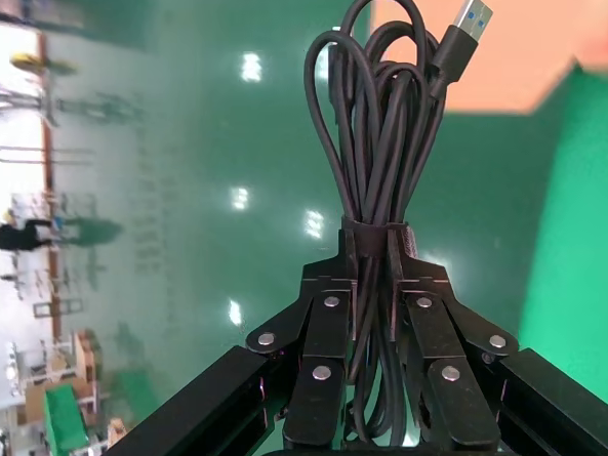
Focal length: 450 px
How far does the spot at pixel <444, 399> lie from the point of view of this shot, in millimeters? 85
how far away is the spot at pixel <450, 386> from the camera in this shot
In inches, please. 3
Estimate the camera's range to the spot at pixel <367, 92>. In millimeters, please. 150
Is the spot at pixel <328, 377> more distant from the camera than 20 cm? nope
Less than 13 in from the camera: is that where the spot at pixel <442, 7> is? nope
